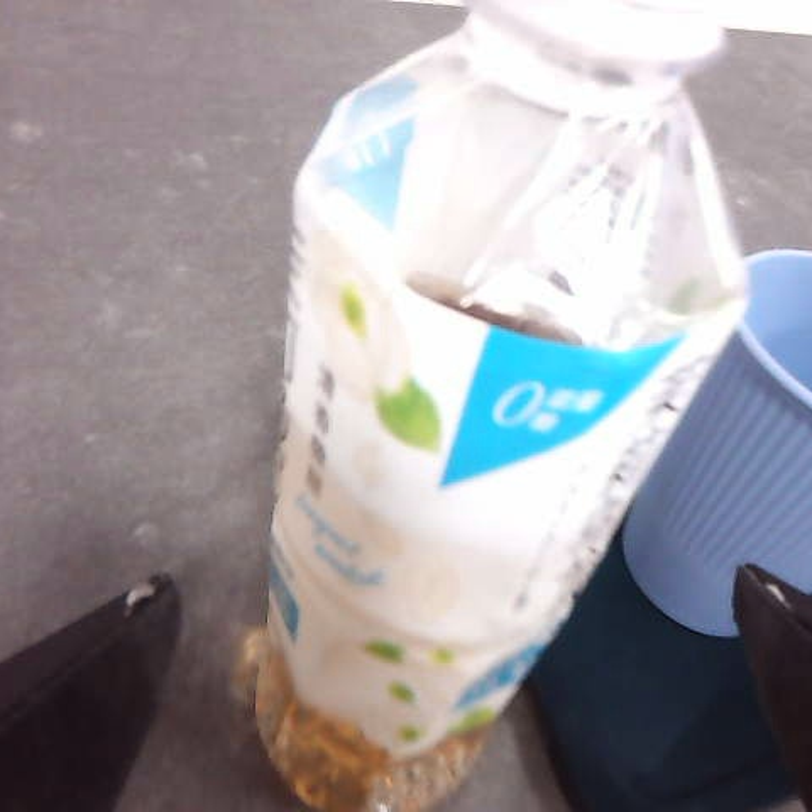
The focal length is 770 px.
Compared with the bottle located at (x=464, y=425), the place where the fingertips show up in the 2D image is lower.
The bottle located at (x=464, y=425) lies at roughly 9.8 centimetres from the camera.
